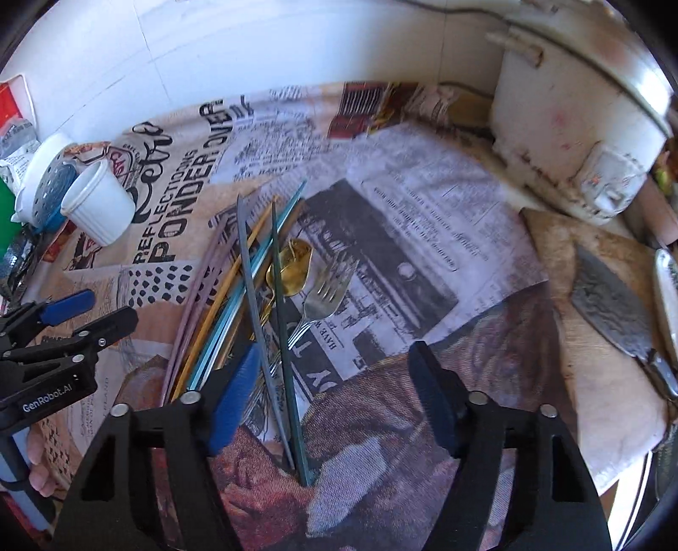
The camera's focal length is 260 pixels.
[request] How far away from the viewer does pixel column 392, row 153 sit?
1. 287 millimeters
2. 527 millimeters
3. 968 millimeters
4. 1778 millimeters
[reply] 1
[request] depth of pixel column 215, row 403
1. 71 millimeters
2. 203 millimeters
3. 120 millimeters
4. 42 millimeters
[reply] 1
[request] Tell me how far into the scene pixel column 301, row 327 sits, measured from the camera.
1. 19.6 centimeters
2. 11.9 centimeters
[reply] 1
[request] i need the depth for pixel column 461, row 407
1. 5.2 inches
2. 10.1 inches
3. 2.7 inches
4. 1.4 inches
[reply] 3
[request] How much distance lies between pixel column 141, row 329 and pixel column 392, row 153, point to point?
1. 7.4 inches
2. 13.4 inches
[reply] 2
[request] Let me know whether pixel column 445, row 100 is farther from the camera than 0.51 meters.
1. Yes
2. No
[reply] 2
